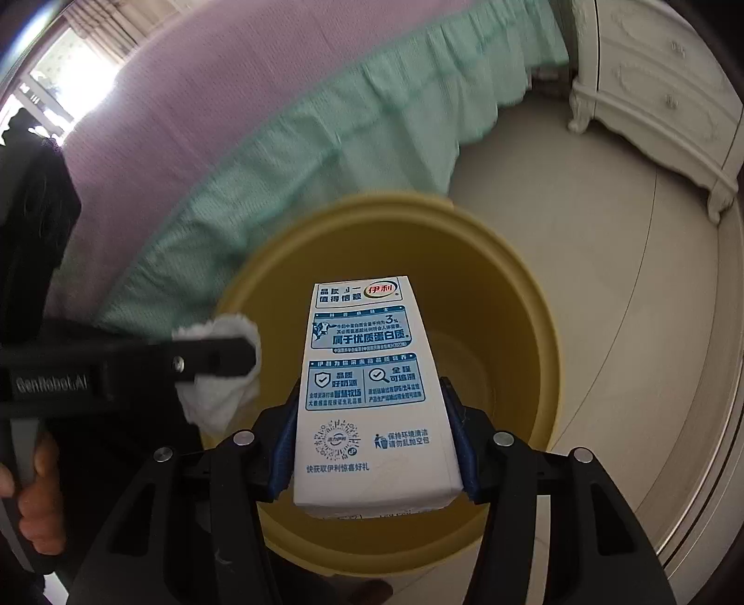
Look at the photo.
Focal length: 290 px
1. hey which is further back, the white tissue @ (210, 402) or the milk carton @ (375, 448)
That would be the white tissue.
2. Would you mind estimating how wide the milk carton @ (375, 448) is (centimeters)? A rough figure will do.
Something like 5 cm.
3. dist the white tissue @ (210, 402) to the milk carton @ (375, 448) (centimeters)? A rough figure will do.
Best guess: 7 cm.
